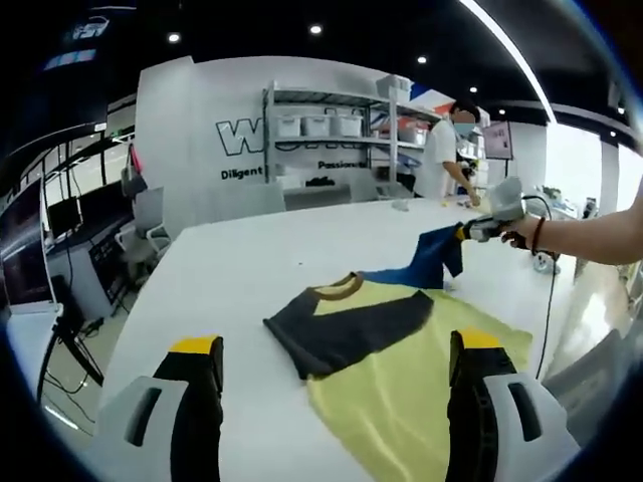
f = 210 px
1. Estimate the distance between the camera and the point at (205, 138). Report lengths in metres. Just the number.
2.08
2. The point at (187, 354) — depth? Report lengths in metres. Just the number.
0.07
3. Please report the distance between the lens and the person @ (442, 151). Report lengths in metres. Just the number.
1.28
